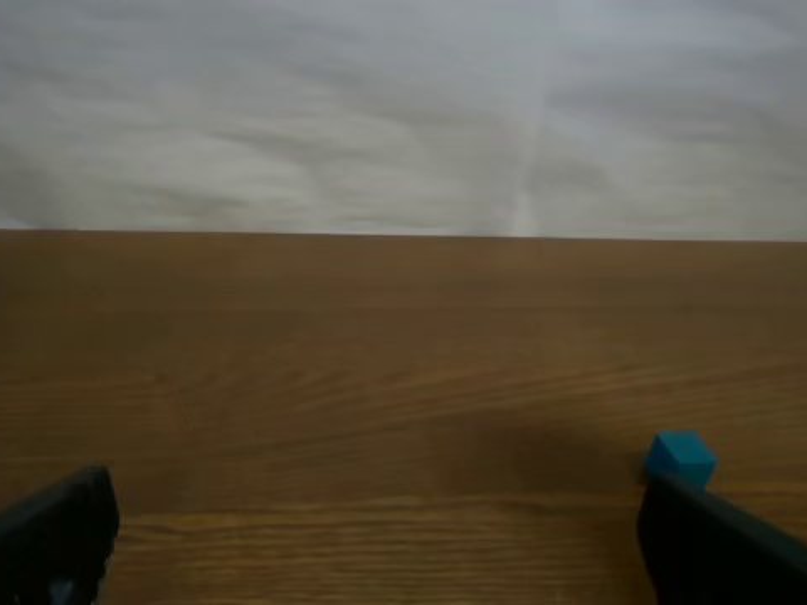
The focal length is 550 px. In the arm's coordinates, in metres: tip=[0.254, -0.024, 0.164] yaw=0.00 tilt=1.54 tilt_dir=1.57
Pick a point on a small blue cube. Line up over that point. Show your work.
Small blue cube: at (680, 456)
Where the gripper would land: below the picture
Gap right in the picture ≈ 0.182 m
Gap up in the picture ≈ 0.183 m
Picture right, in the arm's axes = (cos(yaw), sin(yaw)) = (cos(0.00), sin(0.00)) = (1.000, 0.000)
Picture up, in the arm's axes = (-sin(yaw), cos(yaw)) = (0.000, 1.000)
Move = gap right × picture right + gap up × picture up = 0.182 × (1.000, 0.000) + 0.183 × (0.000, 1.000) = (0.182, 0.183) m
Goal = tip + move = (0.254, -0.024) + (0.182, 0.183) = (0.436, 0.159) m
Length of the move = √(0.182² + 0.183²) = 0.258 m
Lined up already (within 0.02 m)? 0.258 ≥ 0.02, so no
